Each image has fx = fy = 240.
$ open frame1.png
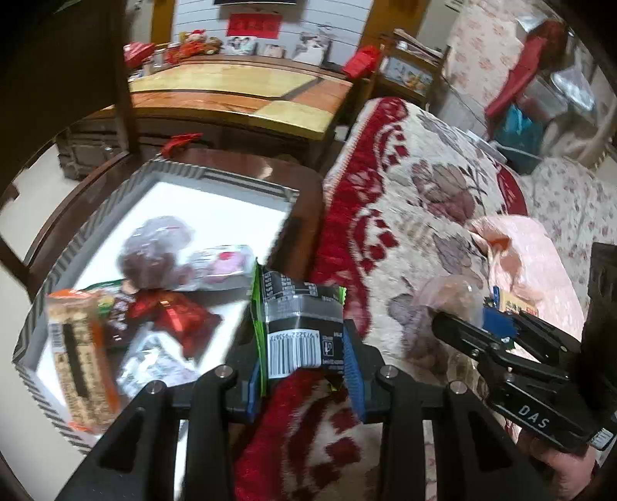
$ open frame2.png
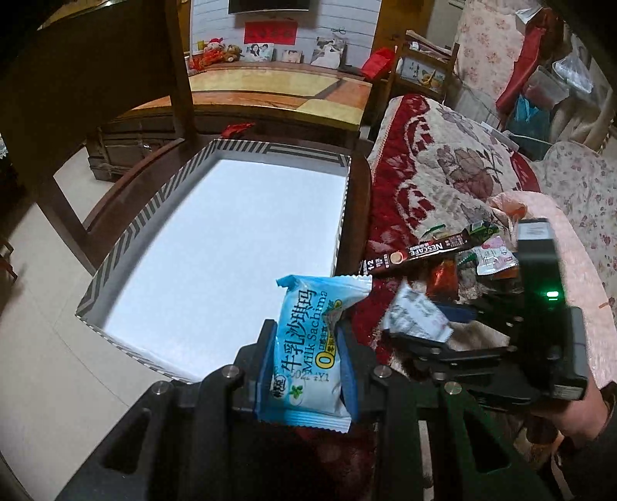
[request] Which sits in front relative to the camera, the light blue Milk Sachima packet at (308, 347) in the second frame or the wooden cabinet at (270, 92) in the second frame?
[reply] The light blue Milk Sachima packet is nearer.
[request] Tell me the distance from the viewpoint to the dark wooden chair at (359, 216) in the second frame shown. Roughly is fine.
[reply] Estimated at 29 centimetres.
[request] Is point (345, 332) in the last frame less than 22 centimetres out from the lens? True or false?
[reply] true
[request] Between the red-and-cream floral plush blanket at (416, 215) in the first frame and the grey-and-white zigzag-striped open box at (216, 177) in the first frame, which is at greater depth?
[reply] That's the red-and-cream floral plush blanket.
